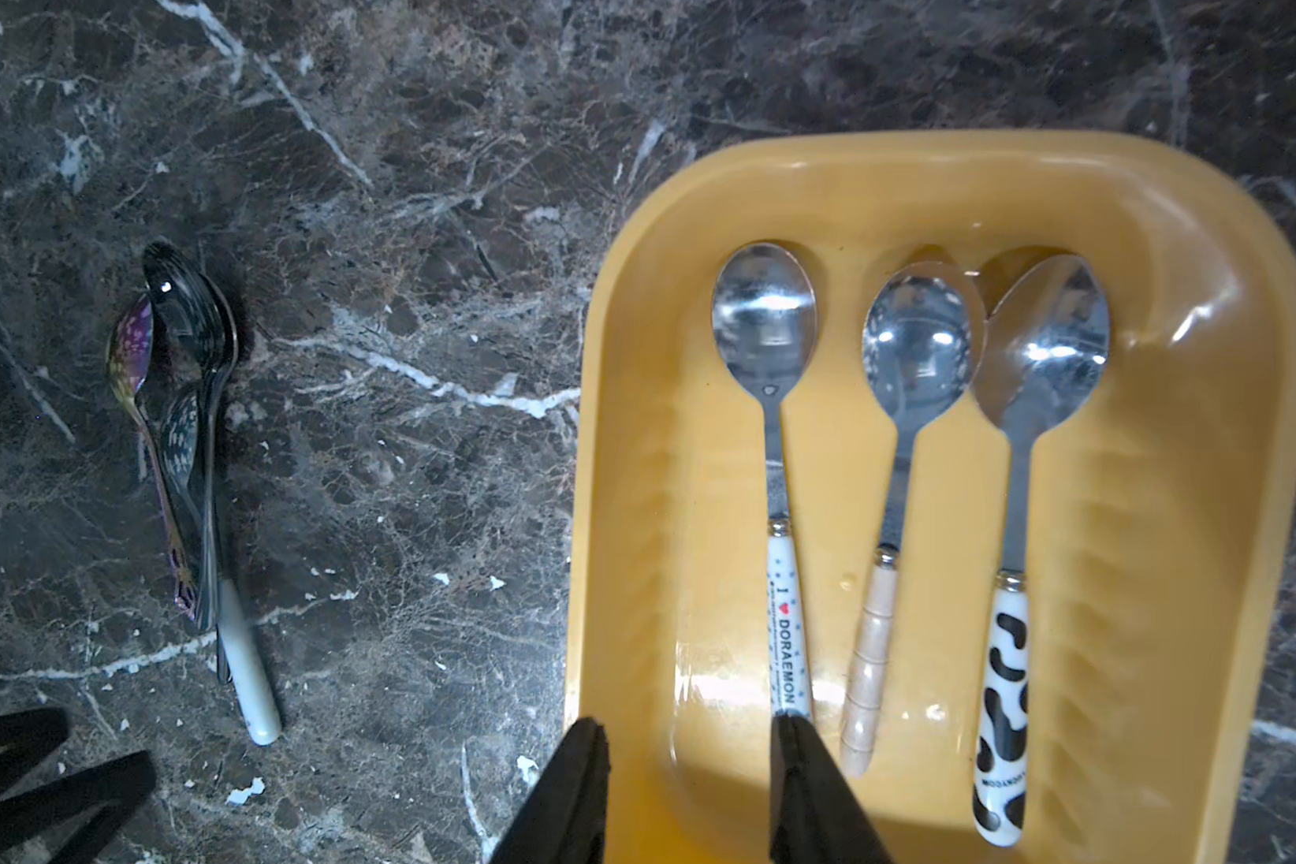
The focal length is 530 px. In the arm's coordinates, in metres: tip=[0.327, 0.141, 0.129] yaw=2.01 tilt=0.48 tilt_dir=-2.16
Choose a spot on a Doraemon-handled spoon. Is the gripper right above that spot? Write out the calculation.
Doraemon-handled spoon: pixel (787, 628)
Where the gripper would land: (762, 556)
Offset right in the image ≈ 0.011 m
Offset up in the image ≈ -0.022 m
Image right, in the arm's axes = (cos(yaw), sin(yaw)) = (cos(2.01), sin(2.01)) = (-0.425, 0.905)
Image up, in the arm's axes = (-sin(yaw), cos(yaw)) = (-0.905, -0.425)
Move = offset right × image right + offset up × image up = 0.011 × (-0.425, 0.905) + (-0.022) × (-0.905, -0.425) = (0.015, 0.019) m
Goal = tip + move = (0.327, 0.141) + (0.015, 0.019) = (0.342, 0.160) m
Length of the move = √(0.015² + 0.019²) = 0.024 m
Lined up (within 0.02 m)? 0.024 ≥ 0.02, so no
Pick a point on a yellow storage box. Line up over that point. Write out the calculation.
Yellow storage box: pixel (614, 440)
Where the gripper would land: (762, 556)
Offset right in the image ≈ -0.040 m
Offset up in the image ≈ 0.044 m
Image right, in the arm's axes = (cos(yaw), sin(yaw)) = (cos(2.01), sin(2.01)) = (-0.425, 0.905)
Image up, in the arm's axes = (-sin(yaw), cos(yaw)) = (-0.905, -0.425)
Move = offset right × image right + offset up × image up = -0.040 × (-0.425, 0.905) + 0.044 × (-0.905, -0.425) = (-0.023, -0.055) m
Goal = tip + move = (0.327, 0.141) + (-0.023, -0.055) = (0.304, 0.086) m
Length of the move = √((-0.023)² + (-0.055)²) = 0.060 m
Already lined up (within 0.02 m)? 0.060 ≥ 0.02, so no
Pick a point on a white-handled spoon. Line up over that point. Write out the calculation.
White-handled spoon: pixel (251, 684)
Where the gripper would land: (762, 556)
Offset right in the image ≈ -0.264 m
Offset up in the image ≈ -0.084 m
Image right, in the arm's axes = (cos(yaw), sin(yaw)) = (cos(2.01), sin(2.01)) = (-0.425, 0.905)
Image up, in the arm's axes = (-sin(yaw), cos(yaw)) = (-0.905, -0.425)
Move = offset right × image right + offset up × image up = -0.264 × (-0.425, 0.905) + (-0.084) × (-0.905, -0.425) = (0.188, -0.203) m
Goal = tip + move = (0.327, 0.141) + (0.188, -0.203) = (0.515, -0.062) m
Length of the move = √(0.188² + (-0.203)²) = 0.277 m
Already lined up (within 0.02 m)? 0.277 ≥ 0.02, so no
